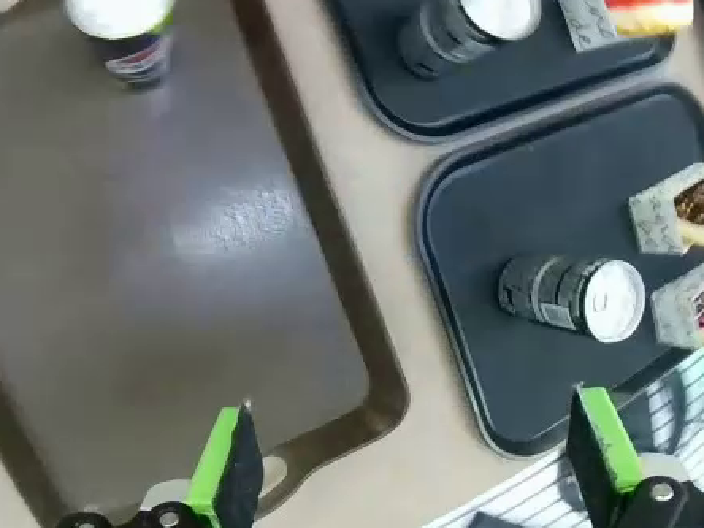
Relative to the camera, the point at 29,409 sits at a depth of 13.7 inches.
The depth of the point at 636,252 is 19.2 inches.
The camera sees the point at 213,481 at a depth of 4.1 inches.
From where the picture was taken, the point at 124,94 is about 13.8 inches away.
